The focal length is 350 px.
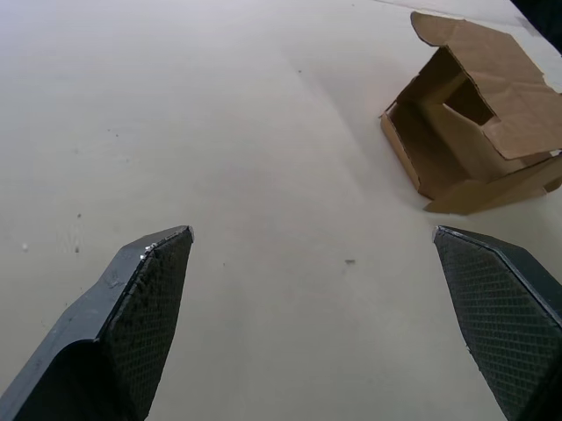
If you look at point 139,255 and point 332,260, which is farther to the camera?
point 332,260

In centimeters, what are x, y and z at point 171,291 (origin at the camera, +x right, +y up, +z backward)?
(-2.6, -2.0, -8.2)

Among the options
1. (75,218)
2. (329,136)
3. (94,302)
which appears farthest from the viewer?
(329,136)

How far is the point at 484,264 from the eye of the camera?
0.250 feet

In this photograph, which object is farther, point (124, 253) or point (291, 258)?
point (291, 258)

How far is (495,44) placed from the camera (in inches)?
9.17

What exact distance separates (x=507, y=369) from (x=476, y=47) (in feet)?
0.72

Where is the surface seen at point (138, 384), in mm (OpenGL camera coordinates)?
(-27, -33, -65)

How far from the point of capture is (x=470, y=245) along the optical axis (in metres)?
0.08

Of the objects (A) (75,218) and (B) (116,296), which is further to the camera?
(A) (75,218)

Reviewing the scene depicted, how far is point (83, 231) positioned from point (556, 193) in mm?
363

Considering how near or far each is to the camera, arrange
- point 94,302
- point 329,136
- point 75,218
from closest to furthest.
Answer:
point 94,302, point 75,218, point 329,136

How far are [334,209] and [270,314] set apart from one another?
72 millimetres

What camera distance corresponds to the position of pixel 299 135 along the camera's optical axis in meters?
0.21

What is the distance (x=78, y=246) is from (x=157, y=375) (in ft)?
0.26

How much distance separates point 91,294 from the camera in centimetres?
6.2

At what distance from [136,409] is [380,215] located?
0.16 m

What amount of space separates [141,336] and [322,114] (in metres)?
0.19

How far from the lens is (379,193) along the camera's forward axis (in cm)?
20.7

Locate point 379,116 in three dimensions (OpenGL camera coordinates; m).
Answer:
(0.072, 0.068, -0.253)

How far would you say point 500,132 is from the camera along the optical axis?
186 millimetres

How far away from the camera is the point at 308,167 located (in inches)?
7.68

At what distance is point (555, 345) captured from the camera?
0.06 meters
